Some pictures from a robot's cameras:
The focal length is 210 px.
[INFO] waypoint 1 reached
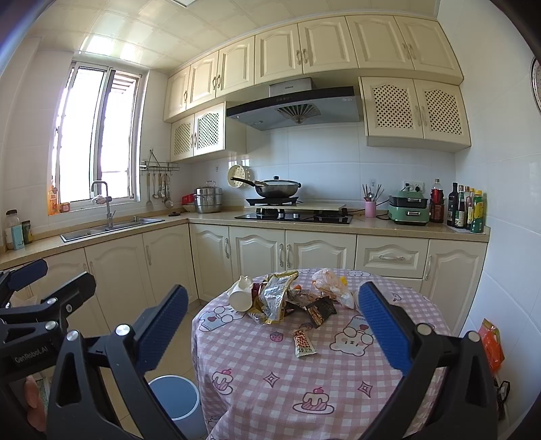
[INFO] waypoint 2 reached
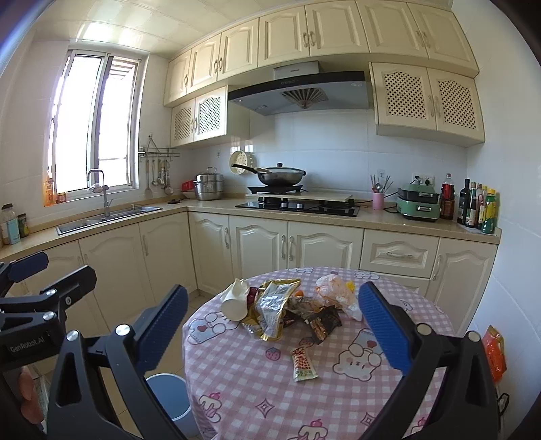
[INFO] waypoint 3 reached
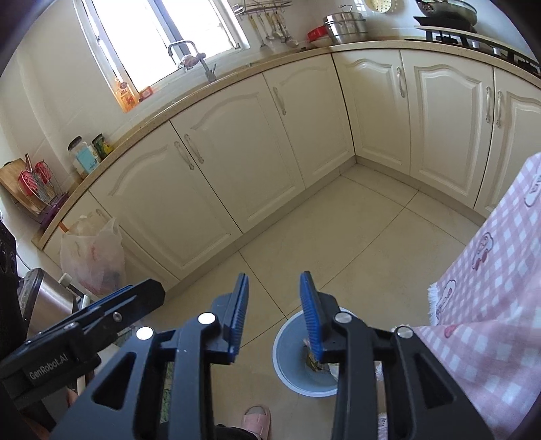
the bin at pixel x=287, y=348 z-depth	519 mm
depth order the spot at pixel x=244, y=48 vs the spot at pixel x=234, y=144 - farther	The spot at pixel x=244, y=48
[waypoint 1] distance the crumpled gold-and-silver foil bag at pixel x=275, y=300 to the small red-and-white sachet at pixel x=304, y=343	100 mm
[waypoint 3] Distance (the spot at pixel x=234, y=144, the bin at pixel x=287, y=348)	772 mm
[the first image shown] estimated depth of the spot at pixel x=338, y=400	202 mm
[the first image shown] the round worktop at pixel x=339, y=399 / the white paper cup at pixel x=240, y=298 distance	299 mm
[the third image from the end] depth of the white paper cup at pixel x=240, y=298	441 mm
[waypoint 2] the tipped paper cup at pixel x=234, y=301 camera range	383 mm
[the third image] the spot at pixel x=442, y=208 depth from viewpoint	793 mm
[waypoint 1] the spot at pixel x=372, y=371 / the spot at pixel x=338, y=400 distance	81 mm
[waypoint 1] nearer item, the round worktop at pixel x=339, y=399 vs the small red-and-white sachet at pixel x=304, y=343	The round worktop
